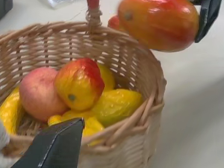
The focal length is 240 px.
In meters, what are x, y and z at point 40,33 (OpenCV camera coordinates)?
(-0.080, -0.057, 0.287)

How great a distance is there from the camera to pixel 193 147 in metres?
0.28

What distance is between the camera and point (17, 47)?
0.906 ft

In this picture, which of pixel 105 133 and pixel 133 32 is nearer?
pixel 105 133

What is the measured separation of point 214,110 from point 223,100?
0.103 ft

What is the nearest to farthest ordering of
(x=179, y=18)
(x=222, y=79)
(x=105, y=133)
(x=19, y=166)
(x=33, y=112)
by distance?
(x=19, y=166) → (x=105, y=133) → (x=179, y=18) → (x=33, y=112) → (x=222, y=79)

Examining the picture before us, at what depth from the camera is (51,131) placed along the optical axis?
3.18 inches

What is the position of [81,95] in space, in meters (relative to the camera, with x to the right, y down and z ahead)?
(-0.030, 0.012, 0.239)

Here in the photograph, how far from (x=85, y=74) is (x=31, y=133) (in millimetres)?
93

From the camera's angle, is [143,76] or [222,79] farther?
[222,79]

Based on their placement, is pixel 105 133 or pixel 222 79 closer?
pixel 105 133

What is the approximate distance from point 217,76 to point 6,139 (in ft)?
1.15

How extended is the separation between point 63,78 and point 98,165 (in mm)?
110

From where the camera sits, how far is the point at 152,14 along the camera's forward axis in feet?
0.69

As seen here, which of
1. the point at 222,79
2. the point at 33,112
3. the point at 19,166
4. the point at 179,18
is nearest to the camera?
the point at 19,166

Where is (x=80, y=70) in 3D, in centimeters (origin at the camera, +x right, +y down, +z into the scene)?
(-3.1, -1.3, 24.6)

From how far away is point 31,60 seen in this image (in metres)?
0.29

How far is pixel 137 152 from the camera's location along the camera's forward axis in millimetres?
187

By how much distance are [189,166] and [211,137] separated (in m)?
0.06

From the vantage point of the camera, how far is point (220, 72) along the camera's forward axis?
15.76 inches

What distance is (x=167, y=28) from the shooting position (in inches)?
8.23

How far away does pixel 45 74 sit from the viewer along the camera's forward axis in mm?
281

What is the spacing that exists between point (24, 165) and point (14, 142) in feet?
0.30
